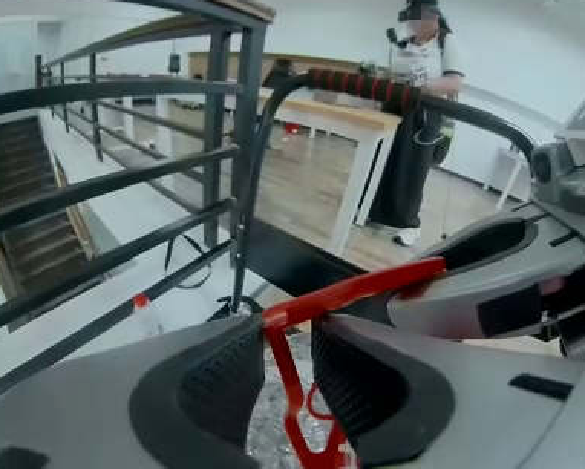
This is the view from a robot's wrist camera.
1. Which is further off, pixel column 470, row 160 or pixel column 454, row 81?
Pixel column 470, row 160.
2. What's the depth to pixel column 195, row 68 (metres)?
4.61 meters.
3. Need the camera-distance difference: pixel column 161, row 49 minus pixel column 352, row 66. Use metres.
0.54 meters.
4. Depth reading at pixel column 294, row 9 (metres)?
3.18 meters.
